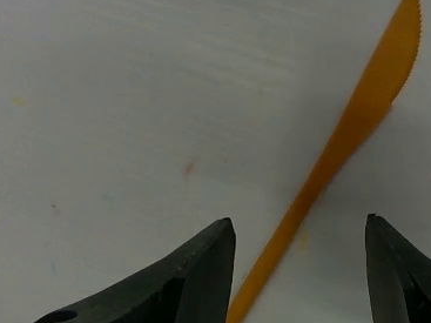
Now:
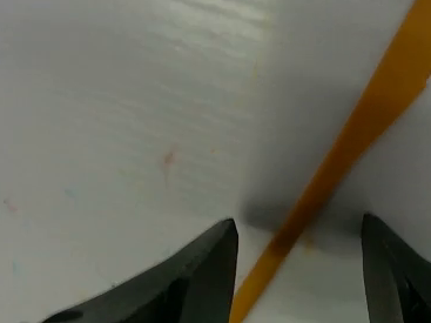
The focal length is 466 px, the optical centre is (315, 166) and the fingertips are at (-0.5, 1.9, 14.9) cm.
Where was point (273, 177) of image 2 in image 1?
[276, 182]
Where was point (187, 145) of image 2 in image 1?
[204, 156]
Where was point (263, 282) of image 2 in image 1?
[264, 278]
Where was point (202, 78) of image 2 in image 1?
[219, 99]
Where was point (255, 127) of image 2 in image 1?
[261, 140]
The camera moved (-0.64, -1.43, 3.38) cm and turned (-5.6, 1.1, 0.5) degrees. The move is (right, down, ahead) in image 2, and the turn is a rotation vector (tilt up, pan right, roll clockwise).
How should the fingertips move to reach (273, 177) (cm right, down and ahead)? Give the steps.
Same point in image 1: (276, 182)
Lens distortion: small
Corrected for the turn = (276, 182) rotated by (5.6, -1.1, -0.5) degrees = (267, 137)
Shift in y = 137 - 177 = -40 px
Pixels from centre = 137 - 166 = -29 px
Depth = (focal length * move down - pixels from centre * move ahead) / shift = (466 * (-1.43) - (-29) * 3.38) / (-40) = (-666.38 - (-98.02)) / (-40) = -568.36 / (-40) = 14.2 cm
Right of the camera = (x - centre x) * depth / focal length = (273 - 315) * 14.2 / 466 = -1.3 cm
Down from the camera = (y - centre y) * depth / focal length = (177 - 166) * 14.2 / 466 = 0.3 cm
Offset = (right, down, depth) - fingertips = (-1.3, 0.3, 14.2) - (-0.5, 1.9, 14.9) = (-0.8, -1.6, -0.7) cm
Is that point where the fingertips would close? maybe
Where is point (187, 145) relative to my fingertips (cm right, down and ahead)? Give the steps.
Same point in image 1: (204, 156)
Lens distortion: small
Corrected for the turn = (204, 156) rotated by (5.6, -1.1, -0.5) degrees = (193, 111)
Shift in y = 111 - 145 = -34 px
Pixels from centre = 111 - 166 = -55 px
Depth = (focal length * move down - pixels from centre * move ahead) / shift = (466 * (-1.43) - (-55) * 3.38) / (-34) = (-666.38 - (-185.9)) / (-34) = -480.48 / (-34) = 14.1 cm
Right of the camera = (x - centre x) * depth / focal length = (187 - 315) * 14.1 / 466 = -3.9 cm
Down from the camera = (y - centre y) * depth / focal length = (145 - 166) * 14.1 / 466 = -0.6 cm
Offset = (right, down, depth) - fingertips = (-3.9, -0.6, 14.1) - (-0.5, 1.9, 14.9) = (-3.4, -2.5, -0.8) cm
Is that point where the fingertips would close? no
